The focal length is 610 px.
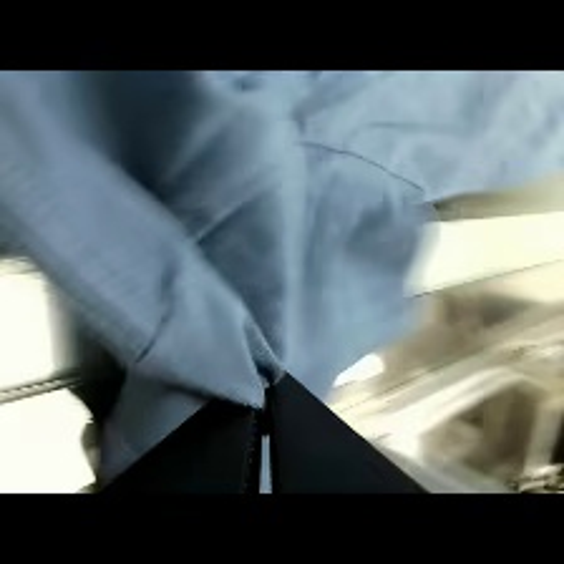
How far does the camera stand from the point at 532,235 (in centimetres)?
43.7

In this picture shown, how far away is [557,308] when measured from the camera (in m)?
0.51

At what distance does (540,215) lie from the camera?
436 mm

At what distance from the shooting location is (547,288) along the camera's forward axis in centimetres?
48.4
